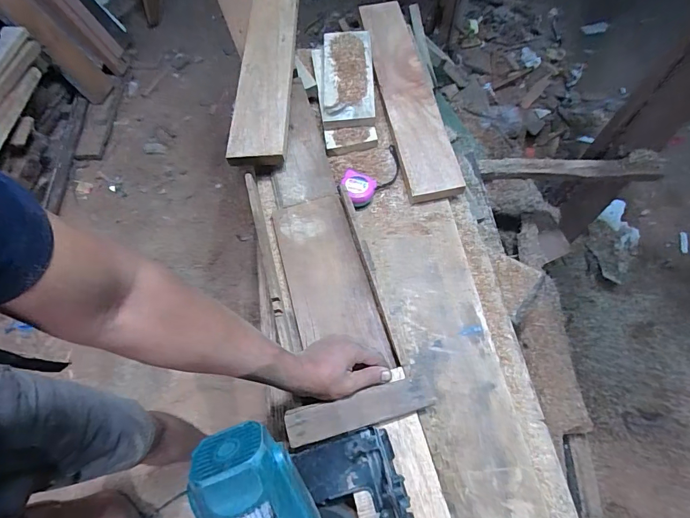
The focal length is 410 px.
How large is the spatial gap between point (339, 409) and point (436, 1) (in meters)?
1.811

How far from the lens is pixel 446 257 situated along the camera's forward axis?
749mm

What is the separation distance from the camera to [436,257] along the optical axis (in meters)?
0.749

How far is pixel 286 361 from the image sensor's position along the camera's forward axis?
49.9cm

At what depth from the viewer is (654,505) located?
4.257 ft

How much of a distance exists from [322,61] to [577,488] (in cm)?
125.3

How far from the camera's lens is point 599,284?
1619mm

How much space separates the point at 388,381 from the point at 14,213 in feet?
1.450

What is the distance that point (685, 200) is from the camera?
5.728ft

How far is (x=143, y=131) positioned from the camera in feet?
5.734

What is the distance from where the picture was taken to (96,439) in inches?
24.80

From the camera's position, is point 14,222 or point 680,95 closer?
point 14,222

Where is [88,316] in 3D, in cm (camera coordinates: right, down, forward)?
(-20.8, 4.7, 33.0)

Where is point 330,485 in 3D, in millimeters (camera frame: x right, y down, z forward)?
(-18, 282, 512)

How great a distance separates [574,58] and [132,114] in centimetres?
214.5

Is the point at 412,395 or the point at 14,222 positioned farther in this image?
the point at 412,395

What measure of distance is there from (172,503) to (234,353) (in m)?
0.978

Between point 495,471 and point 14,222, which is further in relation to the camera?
point 495,471

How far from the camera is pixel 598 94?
6.690 feet

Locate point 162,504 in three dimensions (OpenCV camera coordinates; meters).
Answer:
(-0.507, 0.681, 1.132)

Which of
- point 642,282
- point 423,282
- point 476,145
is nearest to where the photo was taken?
point 423,282

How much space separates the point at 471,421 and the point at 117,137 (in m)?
1.794

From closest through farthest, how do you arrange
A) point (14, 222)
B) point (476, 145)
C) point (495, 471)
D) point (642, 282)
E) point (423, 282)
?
point (14, 222) → point (495, 471) → point (423, 282) → point (476, 145) → point (642, 282)
